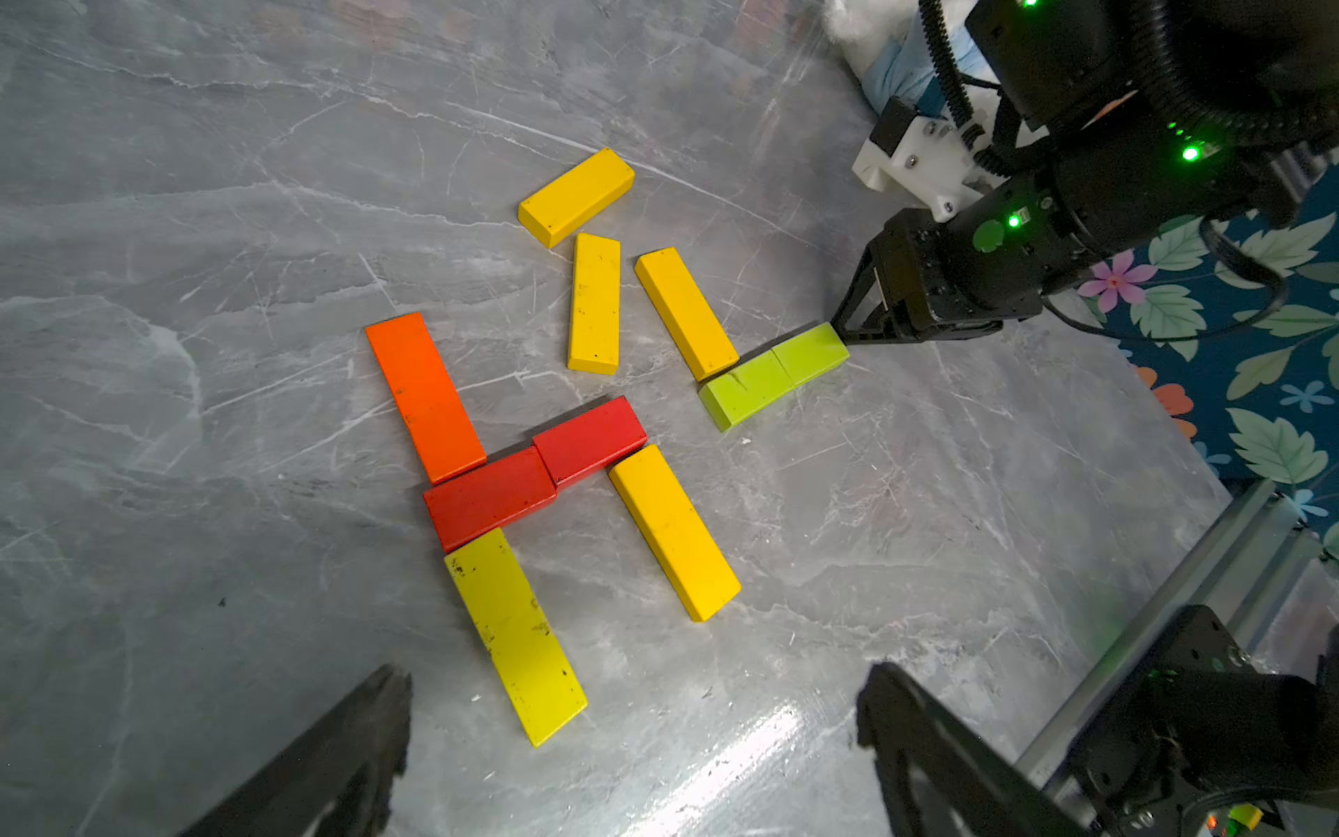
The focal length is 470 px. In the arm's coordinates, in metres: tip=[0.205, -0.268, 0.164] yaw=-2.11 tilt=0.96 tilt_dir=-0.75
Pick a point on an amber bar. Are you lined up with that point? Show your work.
Amber bar: pixel (674, 531)
Going straight down, the gripper lands at: (559, 674)
Error right in the image ≈ 0.057 m
Error up in the image ≈ 0.065 m
Image right, in the arm's axes = (cos(yaw), sin(yaw)) = (cos(-2.11), sin(-2.11)) = (-0.513, -0.858)
Image up, in the arm's axes = (-sin(yaw), cos(yaw)) = (0.858, -0.513)
Move = error right × image right + error up × image up = 0.057 × (-0.513, -0.858) + 0.065 × (0.858, -0.513) = (0.027, -0.082) m
Target = tip + move = (0.205, -0.268) + (0.027, -0.082) = (0.232, -0.350) m
Length of the move = √(0.027² + (-0.082)²) = 0.086 m
Lined up (within 0.02 m)? 0.086 ≥ 0.02, so no
